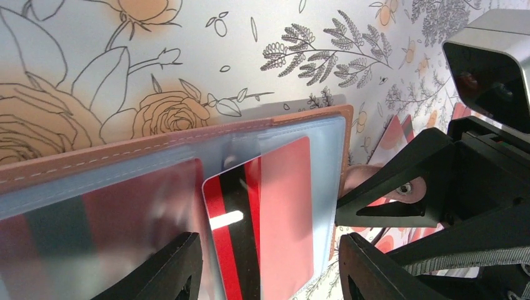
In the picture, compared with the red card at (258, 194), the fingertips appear lower.
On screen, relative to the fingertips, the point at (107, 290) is lower.
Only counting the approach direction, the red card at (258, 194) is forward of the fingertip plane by 2 cm.
